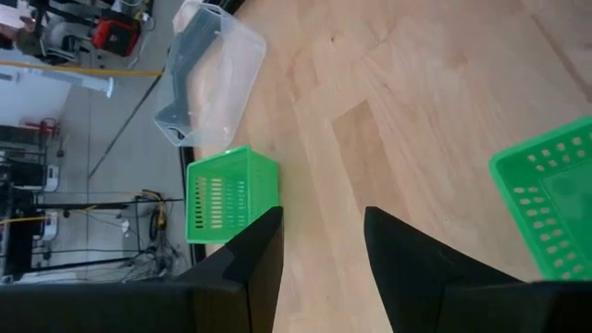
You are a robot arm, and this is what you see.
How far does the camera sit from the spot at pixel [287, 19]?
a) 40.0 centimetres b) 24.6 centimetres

a

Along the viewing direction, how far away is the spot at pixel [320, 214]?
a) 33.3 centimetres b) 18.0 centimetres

a

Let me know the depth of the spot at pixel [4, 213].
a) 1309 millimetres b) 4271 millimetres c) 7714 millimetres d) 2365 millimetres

d

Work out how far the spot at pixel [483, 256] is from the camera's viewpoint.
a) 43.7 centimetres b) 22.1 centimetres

b

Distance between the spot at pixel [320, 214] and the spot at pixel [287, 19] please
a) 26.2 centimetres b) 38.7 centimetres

a

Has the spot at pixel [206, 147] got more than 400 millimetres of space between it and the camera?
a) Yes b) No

a

